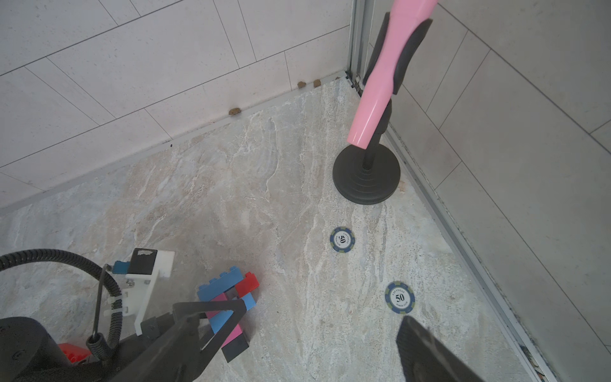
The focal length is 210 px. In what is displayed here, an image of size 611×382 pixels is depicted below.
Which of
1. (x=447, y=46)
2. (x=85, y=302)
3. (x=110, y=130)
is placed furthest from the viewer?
(x=110, y=130)

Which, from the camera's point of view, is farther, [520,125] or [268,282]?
[268,282]

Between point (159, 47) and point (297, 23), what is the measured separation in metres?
0.25

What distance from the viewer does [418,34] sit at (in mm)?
180

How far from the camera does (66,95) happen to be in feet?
1.26

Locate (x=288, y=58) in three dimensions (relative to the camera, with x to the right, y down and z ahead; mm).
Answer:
(-16, -284, 455)

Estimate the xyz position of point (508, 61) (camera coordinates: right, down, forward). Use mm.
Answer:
(228, -141, 231)

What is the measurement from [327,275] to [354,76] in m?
0.42

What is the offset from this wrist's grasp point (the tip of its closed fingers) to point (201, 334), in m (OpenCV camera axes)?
(-0.114, 0.097, 0.163)

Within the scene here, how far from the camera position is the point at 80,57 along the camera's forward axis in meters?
0.35

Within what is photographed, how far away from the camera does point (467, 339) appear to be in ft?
0.92

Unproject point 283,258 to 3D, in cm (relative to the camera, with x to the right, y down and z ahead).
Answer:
(-2.1, 8.7, 35.7)

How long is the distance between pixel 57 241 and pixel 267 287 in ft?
1.52

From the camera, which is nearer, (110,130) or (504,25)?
(504,25)

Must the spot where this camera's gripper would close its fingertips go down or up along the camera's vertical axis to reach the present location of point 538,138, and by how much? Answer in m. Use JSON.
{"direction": "up", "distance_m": 0.113}

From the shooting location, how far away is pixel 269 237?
374 millimetres

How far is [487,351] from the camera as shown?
274mm

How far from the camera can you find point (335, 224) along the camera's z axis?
14.34 inches

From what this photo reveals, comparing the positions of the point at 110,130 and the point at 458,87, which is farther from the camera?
the point at 110,130

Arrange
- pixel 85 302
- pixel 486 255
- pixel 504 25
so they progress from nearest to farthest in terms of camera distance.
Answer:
1. pixel 504 25
2. pixel 486 255
3. pixel 85 302

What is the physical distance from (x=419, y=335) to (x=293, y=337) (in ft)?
0.91

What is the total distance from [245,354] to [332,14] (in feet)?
1.88

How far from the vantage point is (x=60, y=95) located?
382mm

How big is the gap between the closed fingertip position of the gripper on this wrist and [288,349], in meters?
0.26

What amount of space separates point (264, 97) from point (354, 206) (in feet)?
1.08

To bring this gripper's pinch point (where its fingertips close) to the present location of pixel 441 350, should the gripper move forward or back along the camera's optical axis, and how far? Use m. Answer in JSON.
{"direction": "back", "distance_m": 0.023}

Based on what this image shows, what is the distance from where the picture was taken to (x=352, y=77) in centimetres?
50.1
